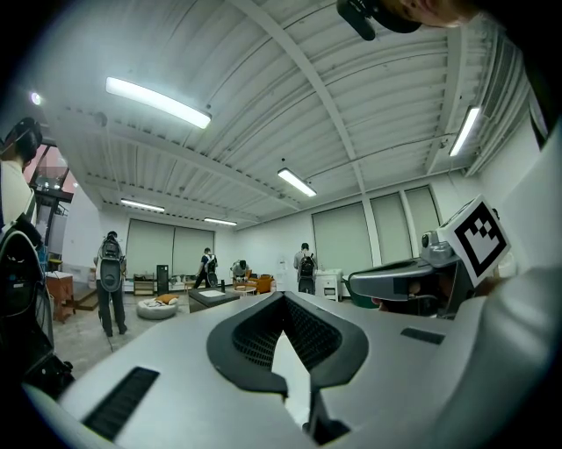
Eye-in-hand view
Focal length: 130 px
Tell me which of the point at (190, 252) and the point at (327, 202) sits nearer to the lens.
the point at (327, 202)
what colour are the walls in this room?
White
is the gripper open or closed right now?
I can't tell for sure, since the jaw tips aren't clearly visible in this view.
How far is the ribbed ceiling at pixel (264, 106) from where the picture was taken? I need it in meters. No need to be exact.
1.3 metres
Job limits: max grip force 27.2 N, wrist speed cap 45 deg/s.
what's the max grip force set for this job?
The max grip force is set to 27.2 N.
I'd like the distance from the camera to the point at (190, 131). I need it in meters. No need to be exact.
1.4 metres
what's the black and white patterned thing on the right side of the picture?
It's a square fiducial marker, like an AprilTag or ArUco tag.
